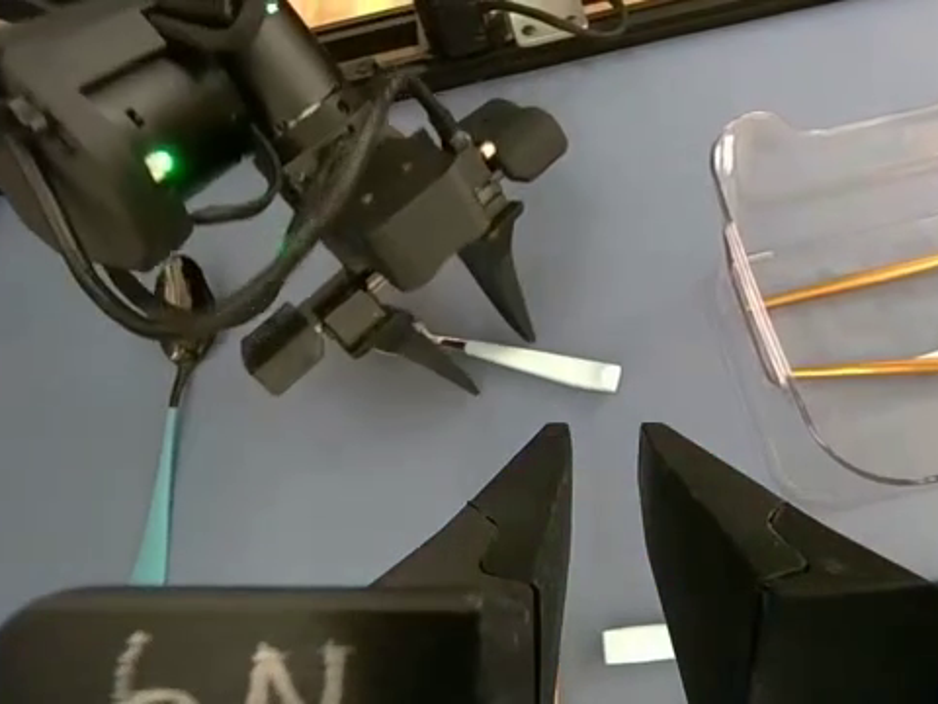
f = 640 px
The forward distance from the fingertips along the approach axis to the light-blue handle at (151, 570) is 17.2 cm.
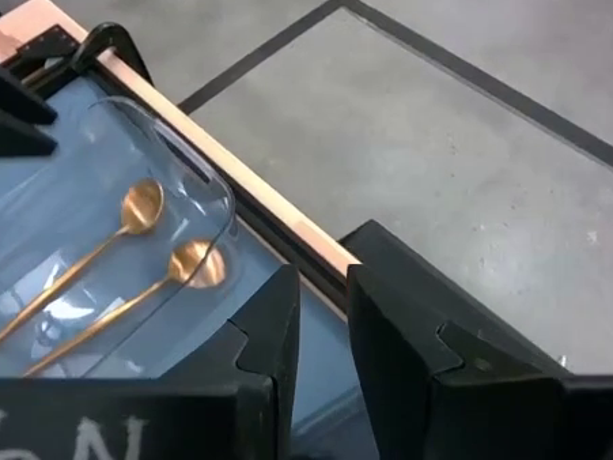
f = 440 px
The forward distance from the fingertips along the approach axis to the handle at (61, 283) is 24.6 cm.
